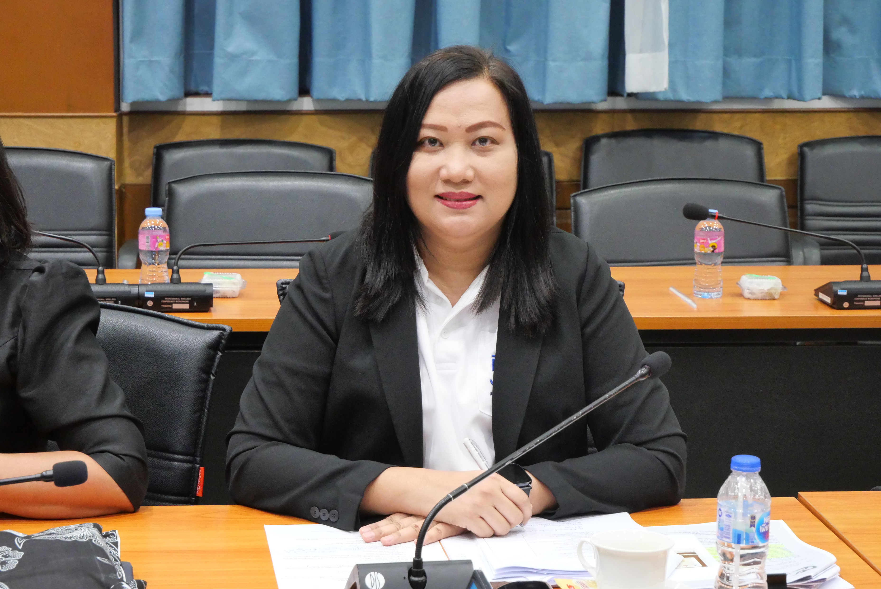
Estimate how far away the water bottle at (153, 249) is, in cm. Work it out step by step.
Edge pixels: (153, 207), (153, 283)
Real size ≈ 14.9 cm
Size in the image = 283 - 207 = 76 px
Focal length ≈ 2220 px
Depth = focal length × real size / size in the image = 2220 × 14.9 / 76 = 435.2 cm
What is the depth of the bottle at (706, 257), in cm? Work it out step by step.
Edge pixels: (709, 218), (707, 298)
Real size ≈ 15.6 cm
Size in the image = √((709 - 707)² + (298 - 218)²) = 80 px
Depth = focal length × real size / size in the image = 2220 × 15.6 / 80 = 432.9 cm
